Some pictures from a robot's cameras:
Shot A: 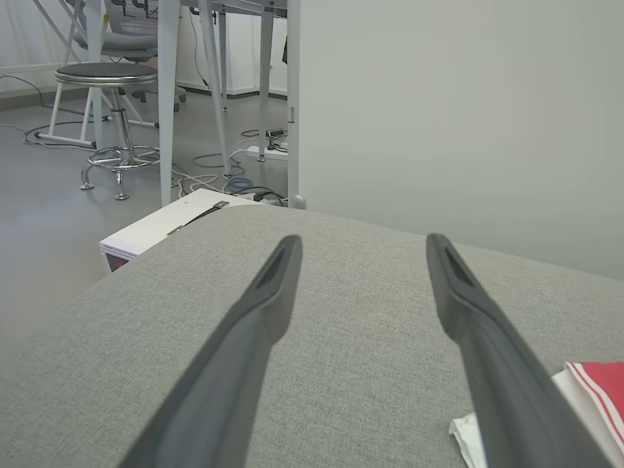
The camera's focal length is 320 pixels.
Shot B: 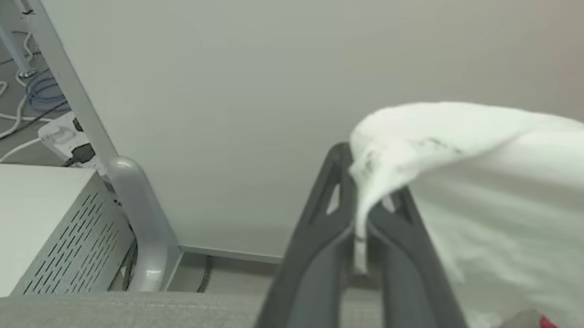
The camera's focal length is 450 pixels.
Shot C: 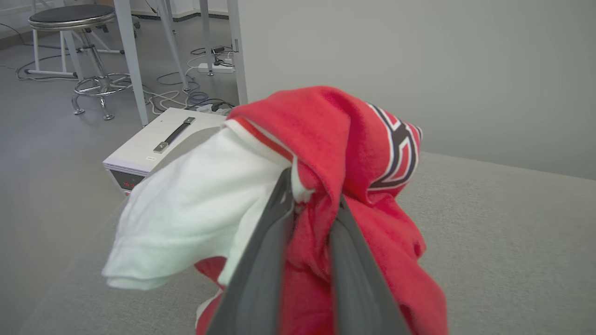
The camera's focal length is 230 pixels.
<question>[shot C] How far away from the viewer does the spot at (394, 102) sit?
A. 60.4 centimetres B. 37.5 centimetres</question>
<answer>A.</answer>
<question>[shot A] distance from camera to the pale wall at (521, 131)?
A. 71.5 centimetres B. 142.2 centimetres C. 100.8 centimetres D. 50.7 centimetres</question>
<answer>D.</answer>
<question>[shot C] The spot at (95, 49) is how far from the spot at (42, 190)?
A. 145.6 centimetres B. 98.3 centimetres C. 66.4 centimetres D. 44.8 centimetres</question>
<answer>C.</answer>
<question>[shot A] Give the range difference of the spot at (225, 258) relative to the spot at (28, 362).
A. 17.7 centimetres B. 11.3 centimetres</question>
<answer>B.</answer>
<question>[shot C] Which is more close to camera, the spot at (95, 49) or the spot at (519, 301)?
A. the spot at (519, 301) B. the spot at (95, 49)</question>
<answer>A.</answer>
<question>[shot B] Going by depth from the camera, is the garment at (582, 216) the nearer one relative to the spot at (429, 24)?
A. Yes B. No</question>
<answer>A.</answer>
